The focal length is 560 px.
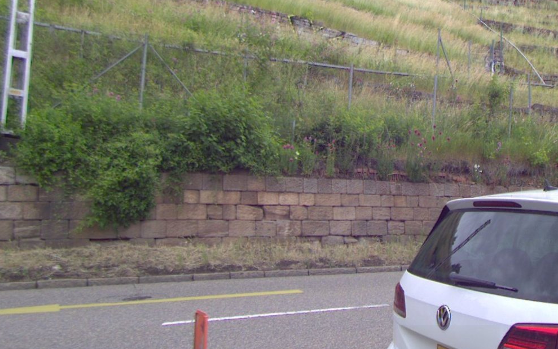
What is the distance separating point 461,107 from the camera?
14.6 meters

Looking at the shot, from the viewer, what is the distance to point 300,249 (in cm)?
1110

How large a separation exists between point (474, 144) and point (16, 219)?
9734 mm

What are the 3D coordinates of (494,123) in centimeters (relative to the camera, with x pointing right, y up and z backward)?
(608, 140, -1505)

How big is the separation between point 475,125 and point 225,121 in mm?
7106

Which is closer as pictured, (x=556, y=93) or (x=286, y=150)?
(x=286, y=150)

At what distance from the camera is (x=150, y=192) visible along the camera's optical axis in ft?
34.5

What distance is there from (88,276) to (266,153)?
400 centimetres

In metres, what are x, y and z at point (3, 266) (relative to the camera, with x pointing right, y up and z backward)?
(-4.06, -1.35, -9.23)

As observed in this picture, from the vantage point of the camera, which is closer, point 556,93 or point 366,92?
point 366,92

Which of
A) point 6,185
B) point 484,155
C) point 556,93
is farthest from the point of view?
point 556,93

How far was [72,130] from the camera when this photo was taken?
10.4 m

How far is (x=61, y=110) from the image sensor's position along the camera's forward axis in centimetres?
1066

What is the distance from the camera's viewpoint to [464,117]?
46.7 ft

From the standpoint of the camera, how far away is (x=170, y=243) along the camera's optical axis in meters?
10.6

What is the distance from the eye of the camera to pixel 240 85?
497 inches

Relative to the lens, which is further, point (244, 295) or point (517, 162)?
point (517, 162)

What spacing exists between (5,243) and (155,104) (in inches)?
137

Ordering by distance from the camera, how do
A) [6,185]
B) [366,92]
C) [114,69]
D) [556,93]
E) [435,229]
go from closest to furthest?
1. [435,229]
2. [6,185]
3. [114,69]
4. [366,92]
5. [556,93]

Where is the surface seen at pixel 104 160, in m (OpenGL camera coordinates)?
(-2.92, 0.21, -10.25)

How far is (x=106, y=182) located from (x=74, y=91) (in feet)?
5.91

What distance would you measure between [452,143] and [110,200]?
766 cm

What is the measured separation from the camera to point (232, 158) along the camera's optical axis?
11.1 metres
